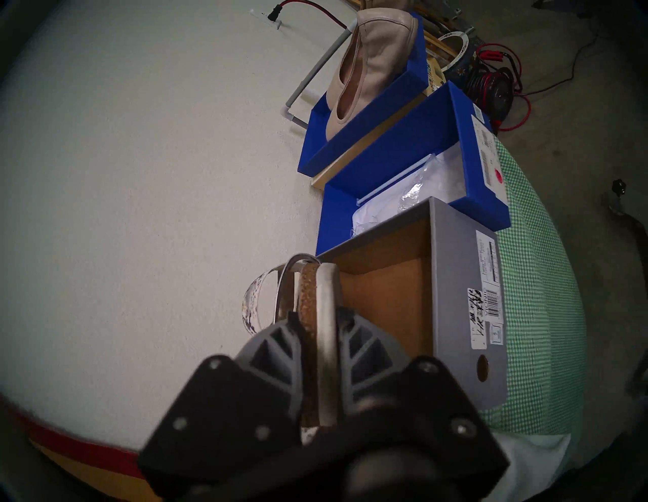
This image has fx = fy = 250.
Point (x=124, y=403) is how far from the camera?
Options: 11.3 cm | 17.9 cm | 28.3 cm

28.3 cm

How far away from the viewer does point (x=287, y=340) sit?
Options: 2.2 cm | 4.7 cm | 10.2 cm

10.2 cm

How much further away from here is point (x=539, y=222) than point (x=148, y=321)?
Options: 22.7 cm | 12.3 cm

12.3 cm

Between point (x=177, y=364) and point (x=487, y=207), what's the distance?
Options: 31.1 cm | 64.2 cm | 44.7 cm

44.7 cm

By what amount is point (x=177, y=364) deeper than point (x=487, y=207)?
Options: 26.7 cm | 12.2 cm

12.2 cm

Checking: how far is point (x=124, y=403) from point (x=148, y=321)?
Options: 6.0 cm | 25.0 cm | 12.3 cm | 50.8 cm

12.3 cm

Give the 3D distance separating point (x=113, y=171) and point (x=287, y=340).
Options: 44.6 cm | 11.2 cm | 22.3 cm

44.6 cm

